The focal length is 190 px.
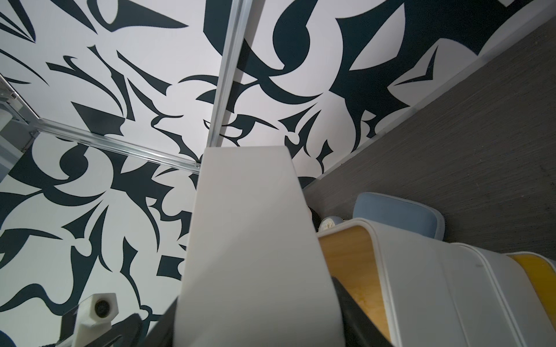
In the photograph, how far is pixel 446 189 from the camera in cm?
33.4

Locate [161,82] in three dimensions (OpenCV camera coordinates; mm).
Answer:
(-251, -204, 458)

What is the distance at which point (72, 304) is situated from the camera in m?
0.506

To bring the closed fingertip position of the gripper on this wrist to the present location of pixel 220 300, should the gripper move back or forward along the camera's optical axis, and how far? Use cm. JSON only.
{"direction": "back", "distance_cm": 2.8}

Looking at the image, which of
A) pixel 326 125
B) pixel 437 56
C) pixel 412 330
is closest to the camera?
pixel 412 330

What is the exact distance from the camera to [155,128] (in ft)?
1.972

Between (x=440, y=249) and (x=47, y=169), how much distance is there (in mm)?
928

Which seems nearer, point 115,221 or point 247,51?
point 247,51

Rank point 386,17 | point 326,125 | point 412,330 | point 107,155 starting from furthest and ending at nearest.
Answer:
point 107,155 → point 326,125 → point 386,17 → point 412,330

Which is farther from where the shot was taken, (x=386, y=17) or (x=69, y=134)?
(x=69, y=134)

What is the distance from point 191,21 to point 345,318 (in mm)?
443

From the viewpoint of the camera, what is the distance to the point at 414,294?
11.9 centimetres

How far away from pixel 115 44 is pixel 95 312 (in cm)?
44.0

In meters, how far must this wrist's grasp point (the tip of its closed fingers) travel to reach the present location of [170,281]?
0.637

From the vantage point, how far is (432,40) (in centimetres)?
33.8

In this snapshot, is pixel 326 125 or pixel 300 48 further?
pixel 326 125

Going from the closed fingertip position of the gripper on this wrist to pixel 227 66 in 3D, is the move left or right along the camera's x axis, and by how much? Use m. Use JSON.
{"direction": "left", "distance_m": 0.079}

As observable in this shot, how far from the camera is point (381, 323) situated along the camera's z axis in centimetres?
11.2

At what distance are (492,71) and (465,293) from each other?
369 millimetres

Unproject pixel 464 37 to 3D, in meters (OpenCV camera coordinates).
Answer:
(0.332, -0.217, 0.328)

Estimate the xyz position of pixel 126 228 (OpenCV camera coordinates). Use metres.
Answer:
(-0.443, 0.156, 0.610)

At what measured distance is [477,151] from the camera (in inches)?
12.14

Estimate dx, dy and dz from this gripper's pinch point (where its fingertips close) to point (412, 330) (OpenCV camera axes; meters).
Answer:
(0.080, 0.030, 0.013)

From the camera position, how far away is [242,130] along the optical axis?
0.573 meters

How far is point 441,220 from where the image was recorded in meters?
0.307

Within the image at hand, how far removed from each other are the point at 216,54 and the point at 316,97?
233 mm

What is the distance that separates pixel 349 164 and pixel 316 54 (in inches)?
12.51
